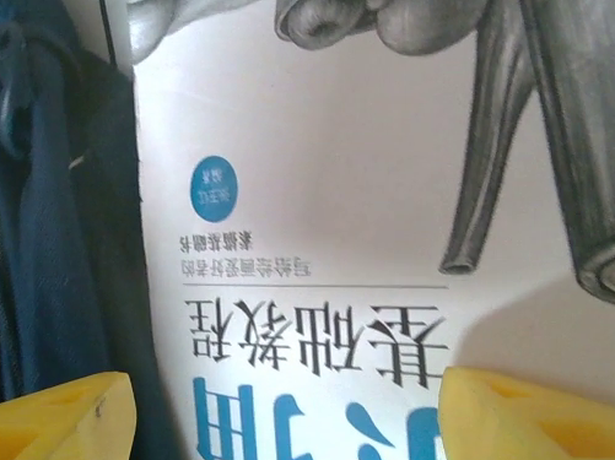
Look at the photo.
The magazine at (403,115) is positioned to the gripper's right.
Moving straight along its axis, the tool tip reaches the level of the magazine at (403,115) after 3.1 centimetres.
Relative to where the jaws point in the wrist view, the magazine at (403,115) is 4.6 centimetres up.
